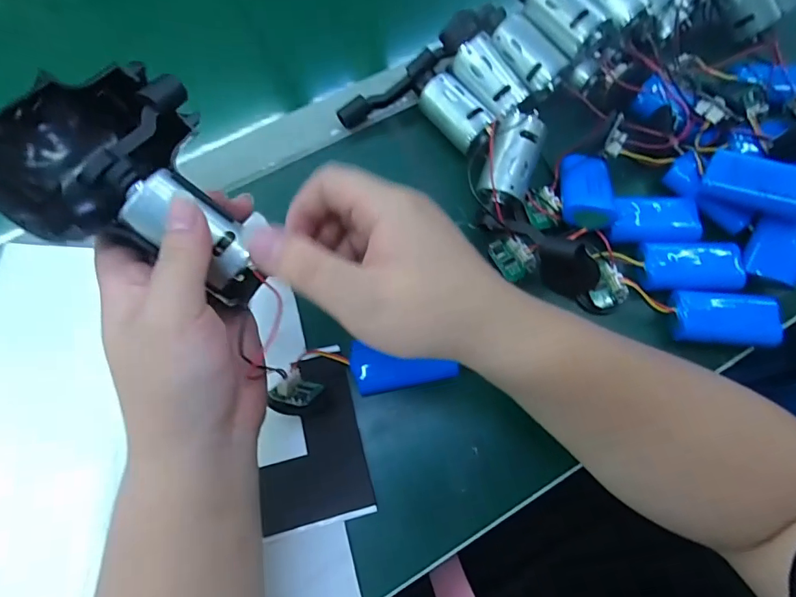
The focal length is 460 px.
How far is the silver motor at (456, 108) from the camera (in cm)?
36.0
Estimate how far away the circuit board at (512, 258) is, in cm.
33.1
